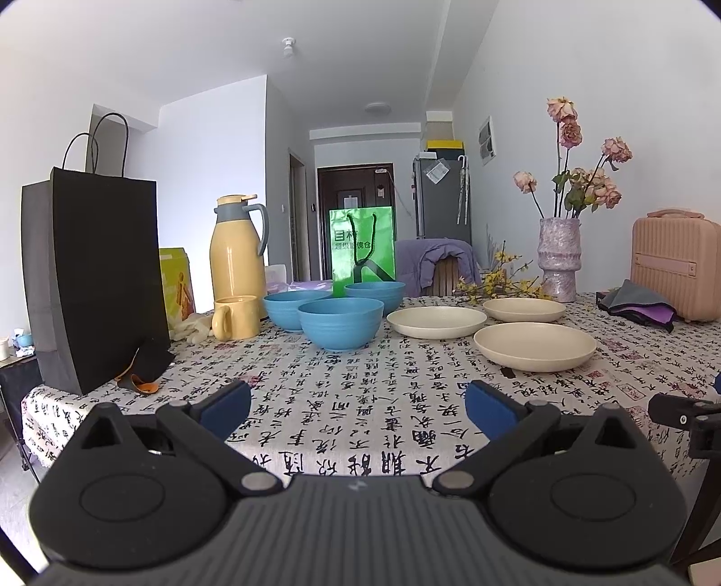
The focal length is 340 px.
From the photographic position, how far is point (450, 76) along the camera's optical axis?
2797mm

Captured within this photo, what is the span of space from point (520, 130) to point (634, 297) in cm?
162.8

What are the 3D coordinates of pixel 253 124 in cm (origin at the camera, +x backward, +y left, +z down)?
(-290.6, 104.3, -175.2)

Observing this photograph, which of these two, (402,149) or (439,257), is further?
(402,149)

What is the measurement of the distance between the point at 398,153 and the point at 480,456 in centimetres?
544.4

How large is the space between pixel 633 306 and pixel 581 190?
37.5cm

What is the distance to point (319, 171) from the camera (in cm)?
515.1

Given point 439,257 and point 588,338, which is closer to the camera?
point 588,338

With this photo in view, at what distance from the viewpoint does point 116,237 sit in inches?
17.35

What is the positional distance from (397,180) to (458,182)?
1.905 m

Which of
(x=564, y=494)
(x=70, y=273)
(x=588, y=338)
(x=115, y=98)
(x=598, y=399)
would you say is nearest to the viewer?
(x=564, y=494)

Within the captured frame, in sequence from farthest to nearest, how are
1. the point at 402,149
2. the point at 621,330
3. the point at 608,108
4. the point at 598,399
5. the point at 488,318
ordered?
the point at 402,149 > the point at 608,108 > the point at 488,318 > the point at 621,330 > the point at 598,399

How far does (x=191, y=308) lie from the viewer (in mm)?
778

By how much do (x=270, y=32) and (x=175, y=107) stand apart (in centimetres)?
158.3

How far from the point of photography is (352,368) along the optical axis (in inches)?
18.95

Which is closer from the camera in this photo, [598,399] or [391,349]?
[598,399]

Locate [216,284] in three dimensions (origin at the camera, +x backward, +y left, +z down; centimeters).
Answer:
(-78.2, 35.2, -4.0)

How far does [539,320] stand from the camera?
2.076ft

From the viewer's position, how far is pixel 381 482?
5.9cm

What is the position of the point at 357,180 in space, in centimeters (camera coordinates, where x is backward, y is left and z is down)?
(-515.7, 3.0, -191.1)

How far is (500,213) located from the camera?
7.892ft

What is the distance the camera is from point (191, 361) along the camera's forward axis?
0.521 meters

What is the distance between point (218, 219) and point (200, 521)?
838 millimetres
